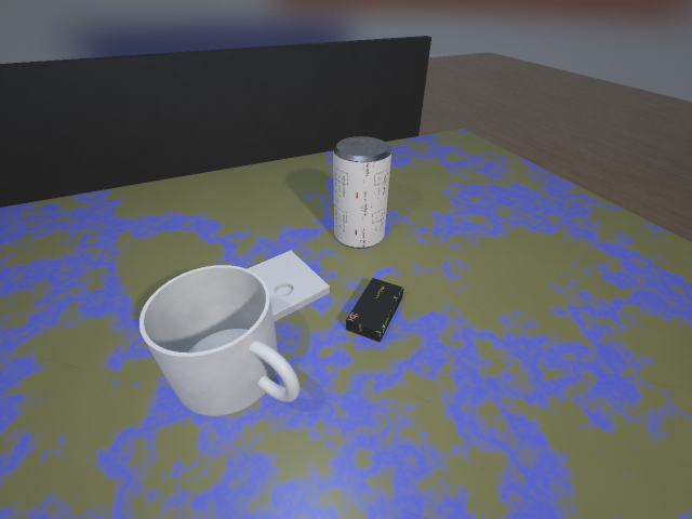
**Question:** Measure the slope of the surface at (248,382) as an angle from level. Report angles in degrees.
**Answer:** 88°

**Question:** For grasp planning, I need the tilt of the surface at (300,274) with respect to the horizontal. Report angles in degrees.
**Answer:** 0°

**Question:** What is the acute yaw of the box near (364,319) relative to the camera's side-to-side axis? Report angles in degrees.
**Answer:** 65°

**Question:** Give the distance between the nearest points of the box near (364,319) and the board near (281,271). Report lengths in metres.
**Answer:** 0.038 m

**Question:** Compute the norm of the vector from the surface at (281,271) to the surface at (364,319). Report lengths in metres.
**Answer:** 0.118 m

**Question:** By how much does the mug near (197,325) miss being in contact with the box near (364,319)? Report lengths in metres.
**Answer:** 0.068 m

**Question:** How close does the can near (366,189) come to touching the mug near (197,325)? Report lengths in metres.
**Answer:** 0.160 m

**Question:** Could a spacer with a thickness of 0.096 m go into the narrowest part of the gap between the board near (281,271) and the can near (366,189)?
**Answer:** No

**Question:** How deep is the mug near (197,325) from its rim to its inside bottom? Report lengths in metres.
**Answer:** 0.076 m

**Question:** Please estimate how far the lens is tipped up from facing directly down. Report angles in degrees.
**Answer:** 51°

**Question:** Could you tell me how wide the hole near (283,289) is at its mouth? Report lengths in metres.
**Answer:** 0.020 m

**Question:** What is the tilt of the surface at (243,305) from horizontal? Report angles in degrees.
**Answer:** 88°

